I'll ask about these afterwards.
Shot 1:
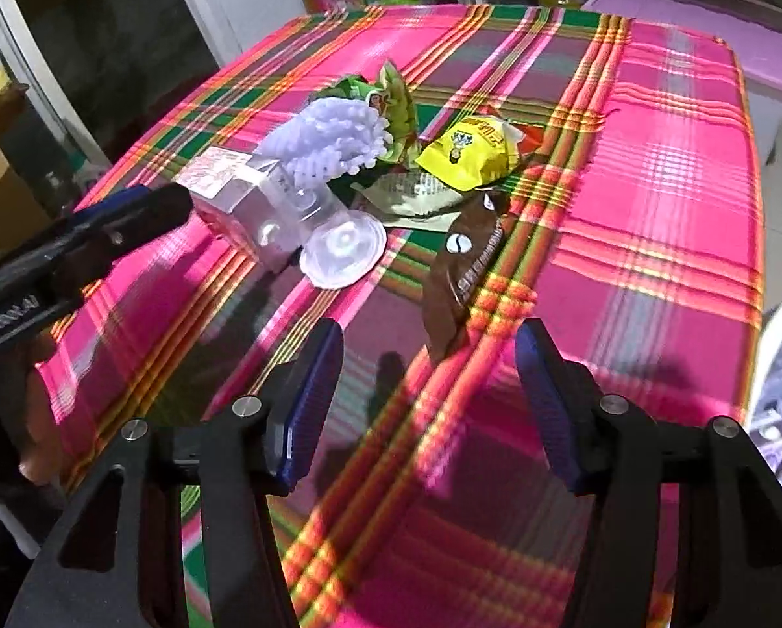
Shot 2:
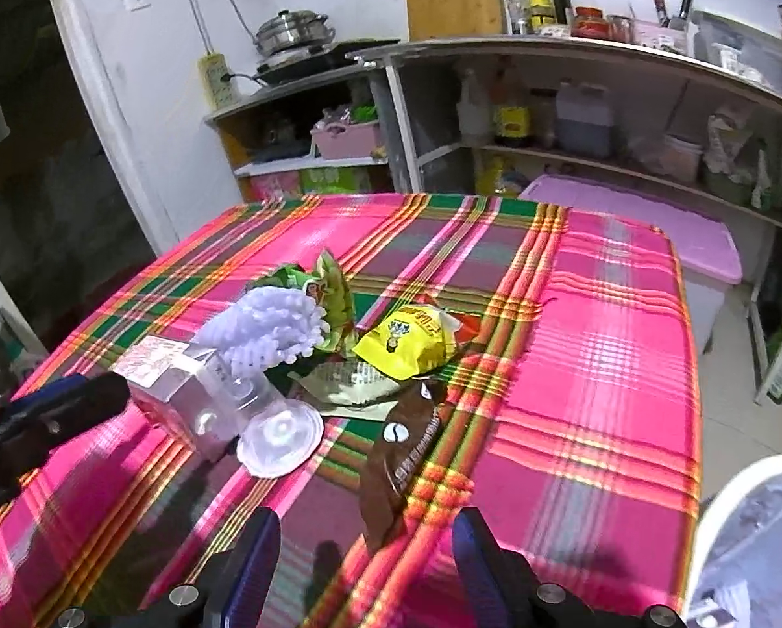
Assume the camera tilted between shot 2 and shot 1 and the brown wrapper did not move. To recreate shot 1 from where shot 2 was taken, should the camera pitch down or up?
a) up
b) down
b
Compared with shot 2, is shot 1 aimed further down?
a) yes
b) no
a
